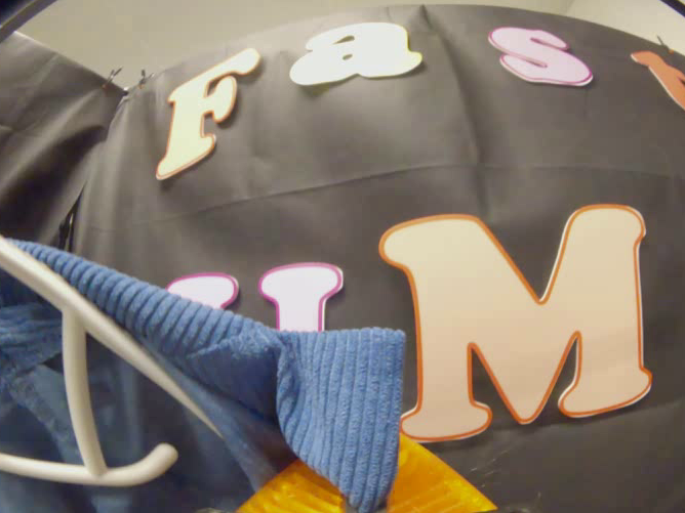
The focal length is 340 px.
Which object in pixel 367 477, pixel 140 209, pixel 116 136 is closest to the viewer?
pixel 367 477

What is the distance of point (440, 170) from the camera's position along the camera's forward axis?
0.41 metres

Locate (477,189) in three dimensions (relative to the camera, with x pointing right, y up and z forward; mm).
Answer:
(171, 102, 392)

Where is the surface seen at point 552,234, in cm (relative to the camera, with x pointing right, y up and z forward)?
(25.7, 3.8, 34.6)

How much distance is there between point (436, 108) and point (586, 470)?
2.064ft

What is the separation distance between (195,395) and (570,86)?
67.3cm

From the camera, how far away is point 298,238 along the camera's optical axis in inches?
17.97

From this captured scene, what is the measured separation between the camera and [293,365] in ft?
0.37

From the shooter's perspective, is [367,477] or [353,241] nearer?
[367,477]

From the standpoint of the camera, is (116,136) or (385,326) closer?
(385,326)

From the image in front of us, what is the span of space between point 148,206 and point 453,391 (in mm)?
657

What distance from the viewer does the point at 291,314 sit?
424mm

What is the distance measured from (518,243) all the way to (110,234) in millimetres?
755

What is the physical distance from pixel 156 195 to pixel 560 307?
0.72 m

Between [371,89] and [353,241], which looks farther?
[371,89]

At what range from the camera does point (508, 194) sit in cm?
37.8

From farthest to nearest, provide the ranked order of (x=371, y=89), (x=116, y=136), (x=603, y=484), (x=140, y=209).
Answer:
1. (x=116, y=136)
2. (x=140, y=209)
3. (x=371, y=89)
4. (x=603, y=484)

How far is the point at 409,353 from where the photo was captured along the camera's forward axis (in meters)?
0.36

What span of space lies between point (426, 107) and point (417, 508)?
0.52 meters

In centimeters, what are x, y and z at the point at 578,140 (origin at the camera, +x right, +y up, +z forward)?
(34.4, 21.3, 36.8)

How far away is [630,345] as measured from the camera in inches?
11.04

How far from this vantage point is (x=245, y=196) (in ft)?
1.67

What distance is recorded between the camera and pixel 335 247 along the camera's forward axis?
0.43m
